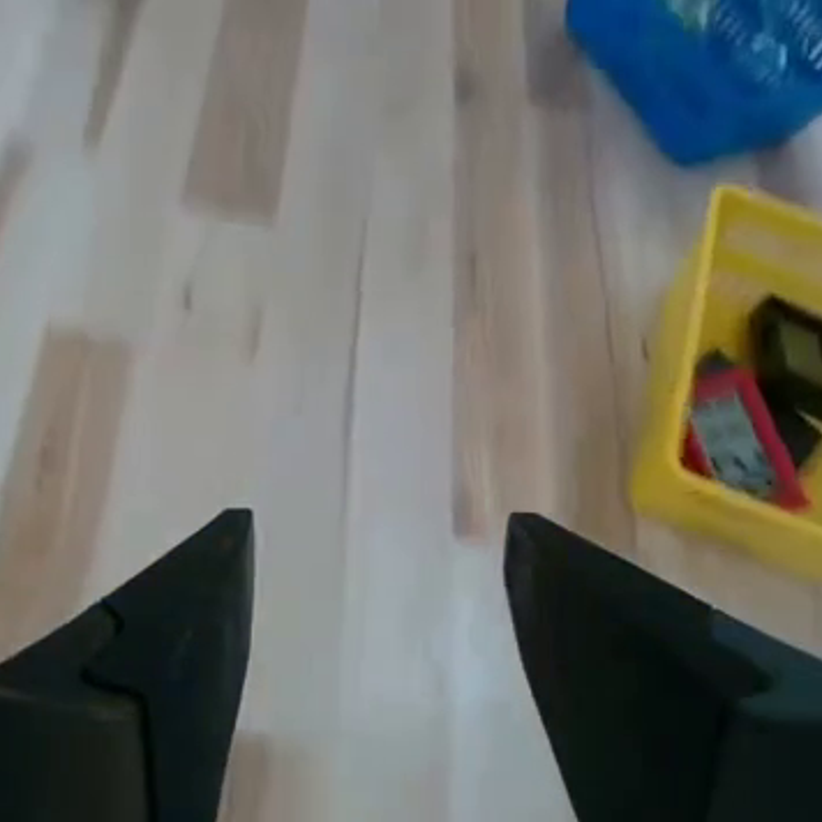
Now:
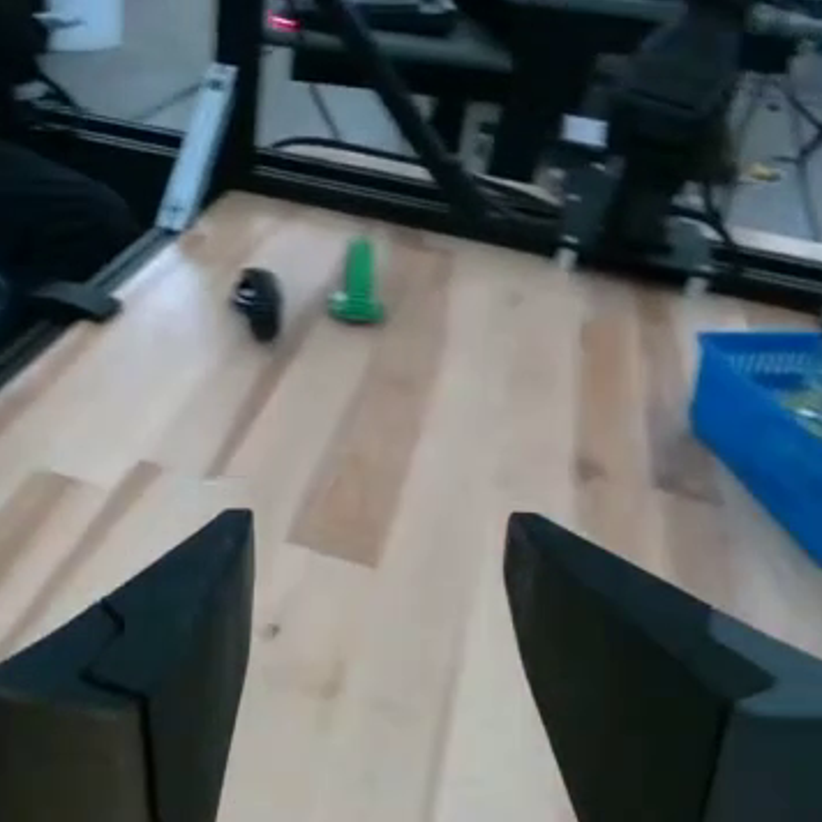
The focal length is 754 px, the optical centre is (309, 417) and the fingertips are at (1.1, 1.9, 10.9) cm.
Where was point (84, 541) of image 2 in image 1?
out of view
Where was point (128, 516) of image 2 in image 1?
[13, 210]
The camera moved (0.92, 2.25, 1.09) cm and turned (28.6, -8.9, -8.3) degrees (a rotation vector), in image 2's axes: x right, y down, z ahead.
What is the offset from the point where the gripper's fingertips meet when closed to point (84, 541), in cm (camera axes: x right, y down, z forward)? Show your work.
Same point in image 1: out of view, so can't triangulate
Depth by eye ~ 34.2 cm
Right of the camera = (x - centre x) * depth / focal length = (84 - 309) * 34.2 / 754 = -10.2 cm
Down from the camera = (y - centre y) * depth / focal length = (541 - 417) * 34.2 / 754 = 5.6 cm
Offset = (right, down, depth) - fingertips = (-10.2, 5.6, 34.2) - (1.1, 1.9, 10.9) = (-11.3, 3.7, 23.3) cm
Would closing now pinch that exact spot? no
